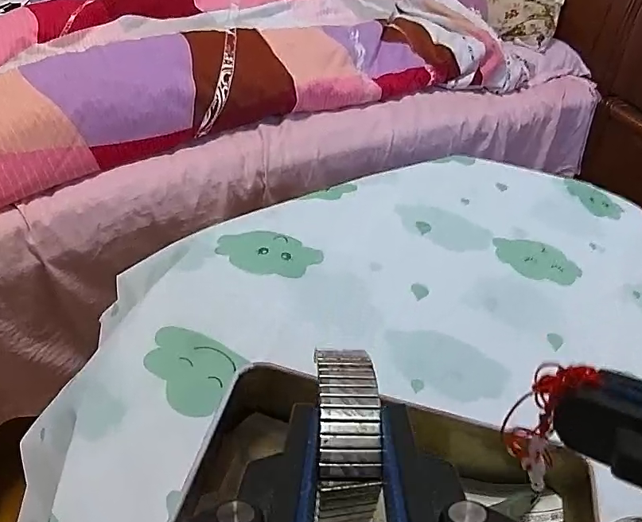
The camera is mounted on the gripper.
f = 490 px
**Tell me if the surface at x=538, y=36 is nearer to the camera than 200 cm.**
yes

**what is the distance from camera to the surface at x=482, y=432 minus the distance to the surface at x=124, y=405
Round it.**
-3 cm

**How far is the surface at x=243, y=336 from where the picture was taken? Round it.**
24 cm

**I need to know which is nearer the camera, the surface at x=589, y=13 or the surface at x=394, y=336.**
the surface at x=394, y=336

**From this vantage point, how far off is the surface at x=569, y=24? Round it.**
130 cm

